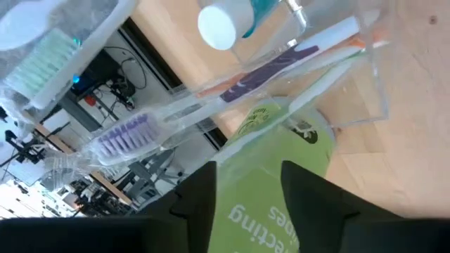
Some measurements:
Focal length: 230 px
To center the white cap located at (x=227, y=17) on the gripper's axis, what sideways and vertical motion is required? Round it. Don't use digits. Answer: left by one centimetre, up by seven centimetres
